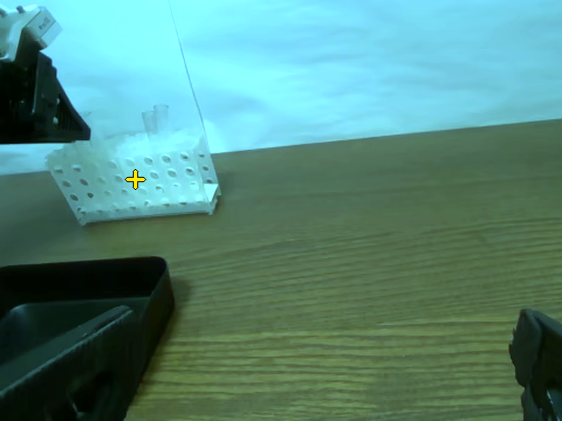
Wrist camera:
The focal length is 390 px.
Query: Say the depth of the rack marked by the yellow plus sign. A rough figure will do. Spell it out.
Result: forty-six centimetres
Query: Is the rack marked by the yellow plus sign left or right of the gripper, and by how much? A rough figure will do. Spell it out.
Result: left twenty-three centimetres
